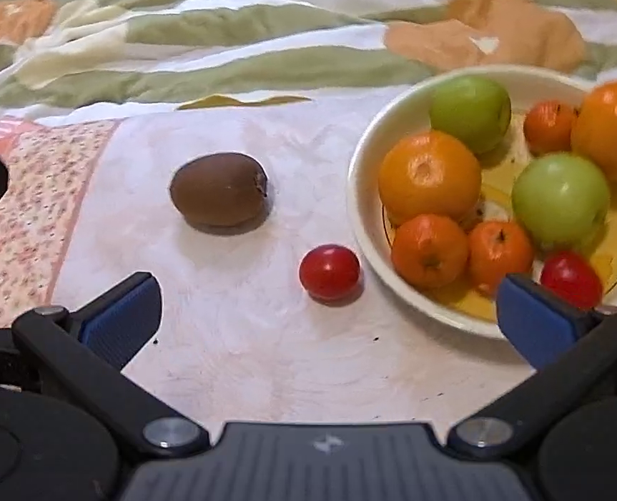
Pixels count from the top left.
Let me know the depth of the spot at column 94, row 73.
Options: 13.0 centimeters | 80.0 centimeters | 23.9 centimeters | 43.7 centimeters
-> 80.0 centimeters
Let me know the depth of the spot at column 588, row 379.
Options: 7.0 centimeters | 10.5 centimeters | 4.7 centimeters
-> 7.0 centimeters
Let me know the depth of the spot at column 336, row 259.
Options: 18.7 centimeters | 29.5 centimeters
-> 29.5 centimeters
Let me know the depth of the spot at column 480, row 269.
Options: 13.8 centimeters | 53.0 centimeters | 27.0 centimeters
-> 27.0 centimeters
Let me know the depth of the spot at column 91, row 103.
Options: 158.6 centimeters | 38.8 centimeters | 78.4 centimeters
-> 78.4 centimeters
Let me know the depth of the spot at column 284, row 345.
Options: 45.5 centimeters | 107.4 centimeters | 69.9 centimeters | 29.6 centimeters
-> 29.6 centimeters
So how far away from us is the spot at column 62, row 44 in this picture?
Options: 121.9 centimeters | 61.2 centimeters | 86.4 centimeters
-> 86.4 centimeters
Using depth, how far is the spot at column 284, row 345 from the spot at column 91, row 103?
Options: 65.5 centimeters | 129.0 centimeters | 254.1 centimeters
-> 65.5 centimeters
